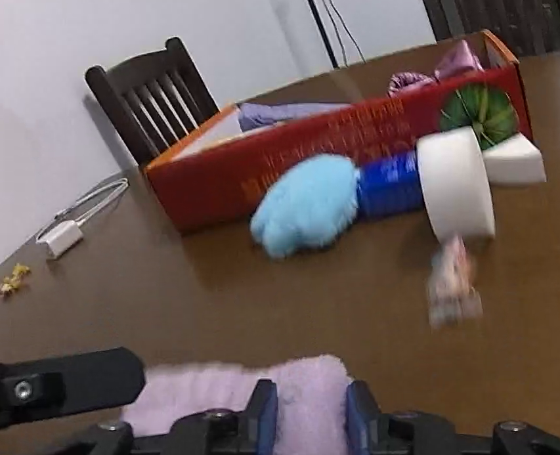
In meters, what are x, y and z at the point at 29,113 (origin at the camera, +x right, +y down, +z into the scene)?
(-0.505, -0.238, 0.874)

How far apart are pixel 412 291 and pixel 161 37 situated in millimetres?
1273

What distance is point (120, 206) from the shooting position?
2.291ft

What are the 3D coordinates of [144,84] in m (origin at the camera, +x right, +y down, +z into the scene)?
(-0.332, -0.353, 1.126)

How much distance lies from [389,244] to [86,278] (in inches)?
12.86

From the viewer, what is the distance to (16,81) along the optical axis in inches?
33.59

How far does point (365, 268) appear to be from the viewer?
0.283 meters

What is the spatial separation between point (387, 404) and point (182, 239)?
1.005 ft

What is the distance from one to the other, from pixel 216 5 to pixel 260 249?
1.486 meters

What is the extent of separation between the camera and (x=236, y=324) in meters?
0.286

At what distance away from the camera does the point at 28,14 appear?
88.6 cm

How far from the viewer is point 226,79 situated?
1.575 metres

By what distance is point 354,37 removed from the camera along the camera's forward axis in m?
1.919

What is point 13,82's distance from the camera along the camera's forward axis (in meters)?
0.844

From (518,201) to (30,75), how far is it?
37.42 inches

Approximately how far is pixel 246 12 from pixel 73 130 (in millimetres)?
1055

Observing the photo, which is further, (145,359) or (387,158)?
(387,158)

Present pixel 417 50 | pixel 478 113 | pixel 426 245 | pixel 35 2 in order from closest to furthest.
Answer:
pixel 426 245 < pixel 478 113 < pixel 417 50 < pixel 35 2

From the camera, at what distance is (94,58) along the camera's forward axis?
105.9 cm

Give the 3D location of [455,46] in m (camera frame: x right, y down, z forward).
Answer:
(0.195, -0.211, 0.505)

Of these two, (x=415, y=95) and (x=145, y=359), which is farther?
(x=415, y=95)

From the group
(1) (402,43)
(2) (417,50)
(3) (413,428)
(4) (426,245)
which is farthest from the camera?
(1) (402,43)

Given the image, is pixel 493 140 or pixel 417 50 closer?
pixel 493 140
